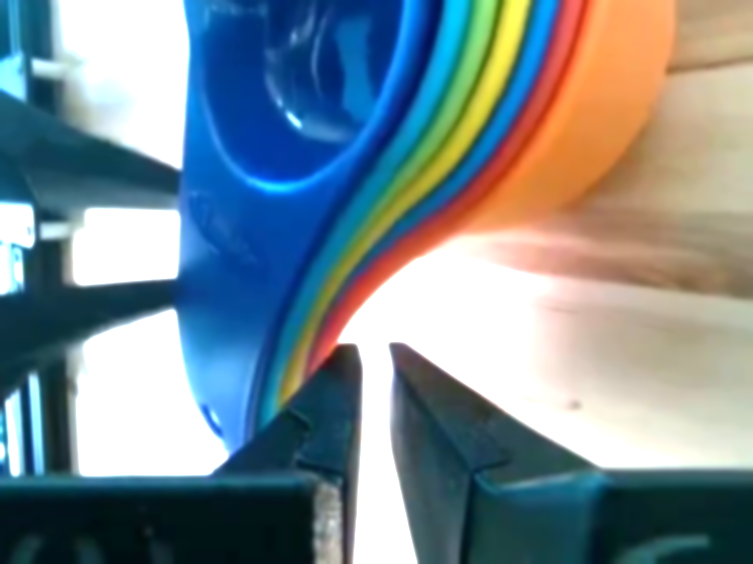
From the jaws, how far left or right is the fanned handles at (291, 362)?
1.7 cm left
